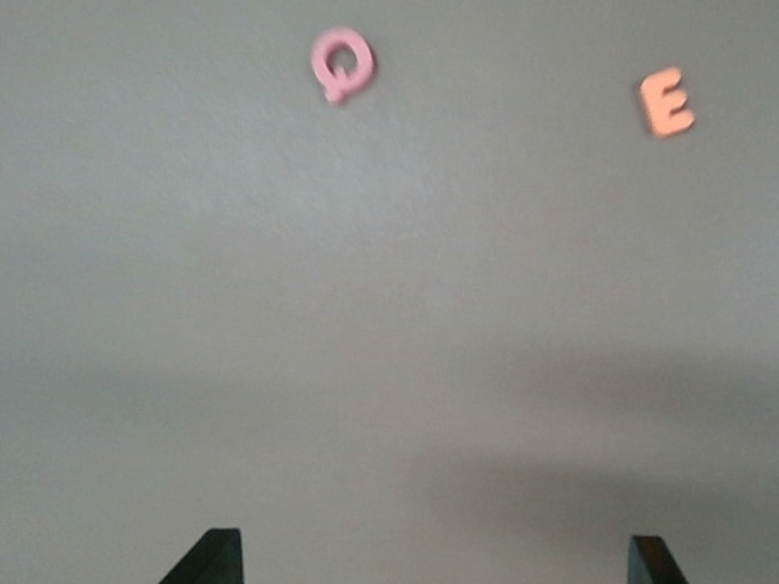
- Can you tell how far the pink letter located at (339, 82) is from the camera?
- 13.9 in
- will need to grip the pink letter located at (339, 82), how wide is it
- 1.3 in
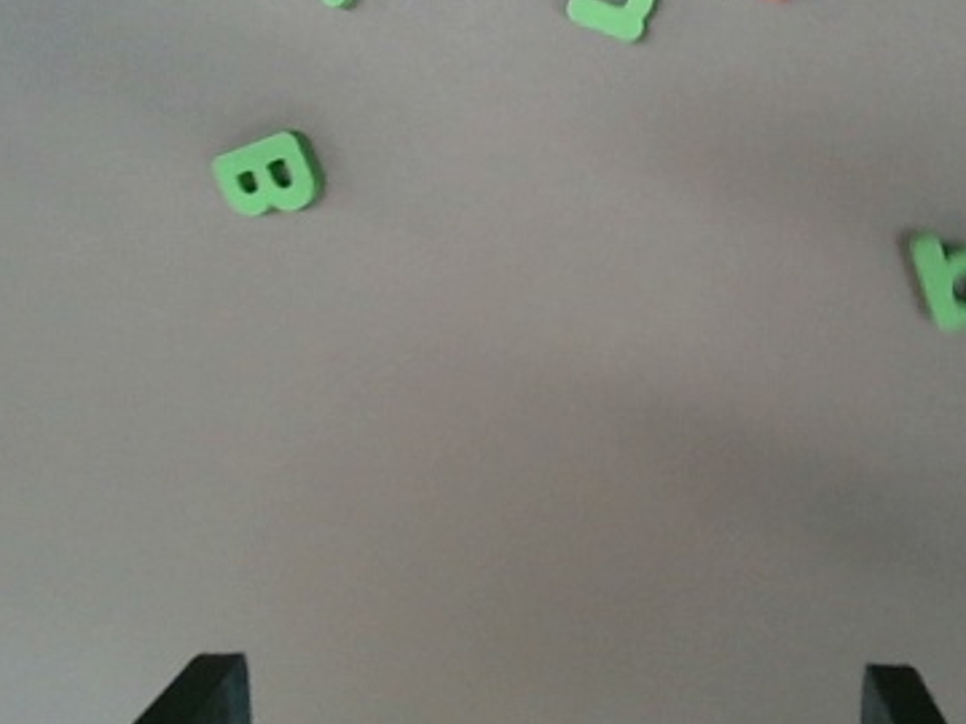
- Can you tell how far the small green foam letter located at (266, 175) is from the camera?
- 13.8 in
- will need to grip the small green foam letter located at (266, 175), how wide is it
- 0.9 in
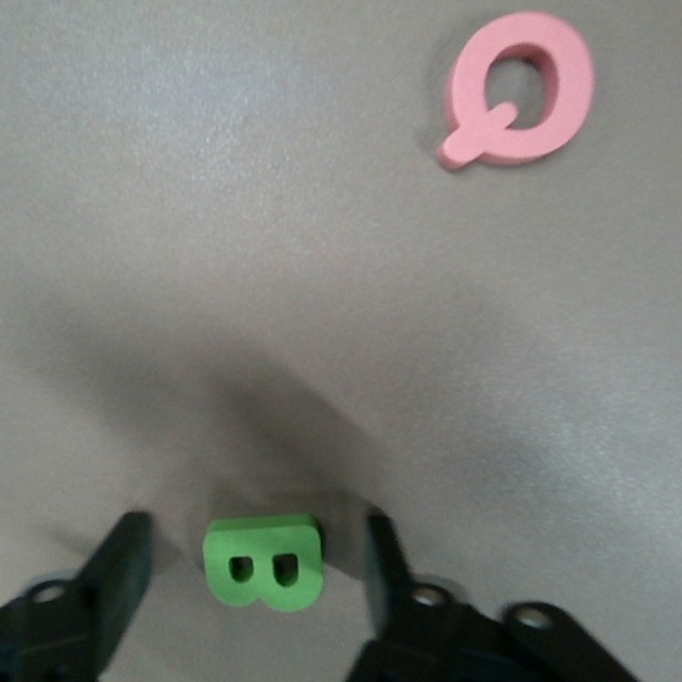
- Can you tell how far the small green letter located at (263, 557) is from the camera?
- 5.7 in
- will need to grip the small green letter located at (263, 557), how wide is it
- 1.2 in
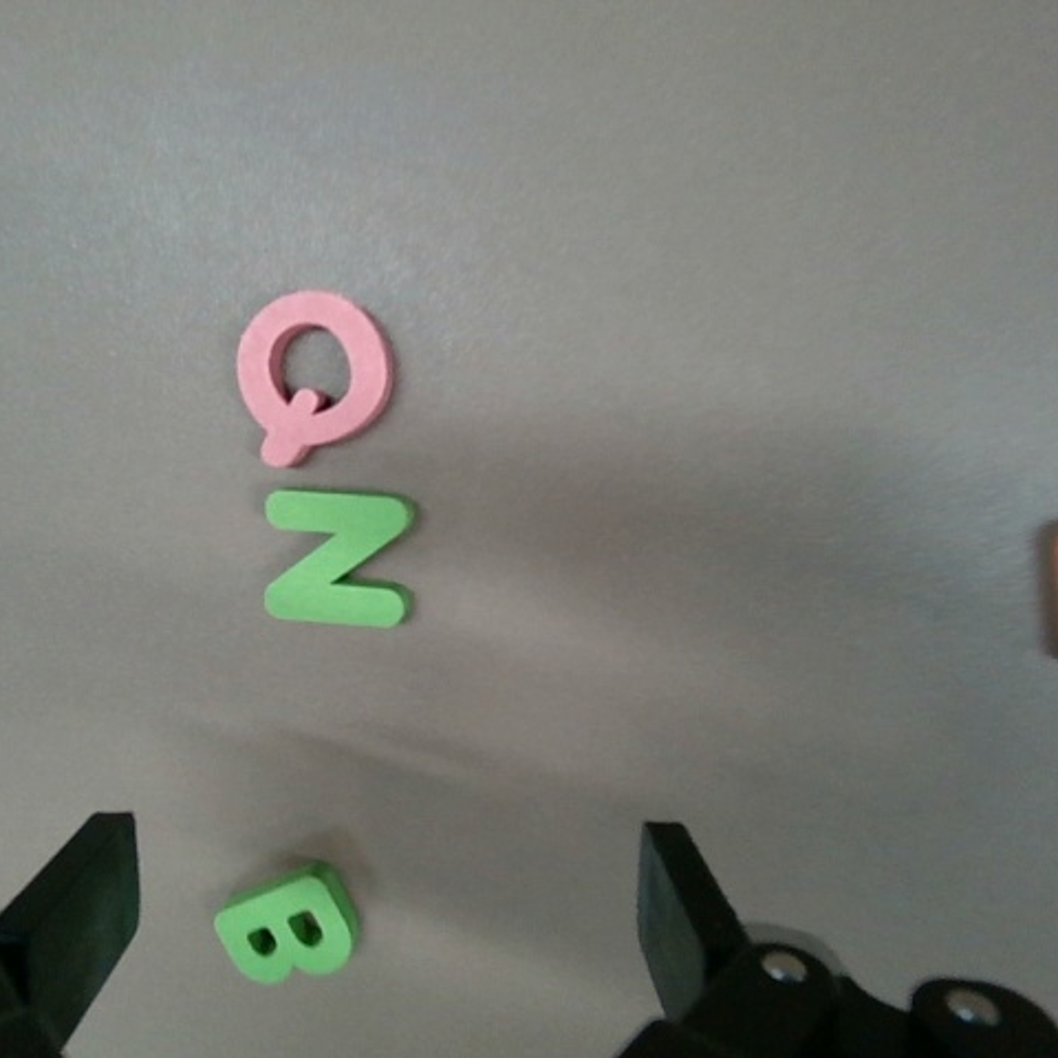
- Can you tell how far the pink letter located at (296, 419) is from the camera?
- 7.4 in
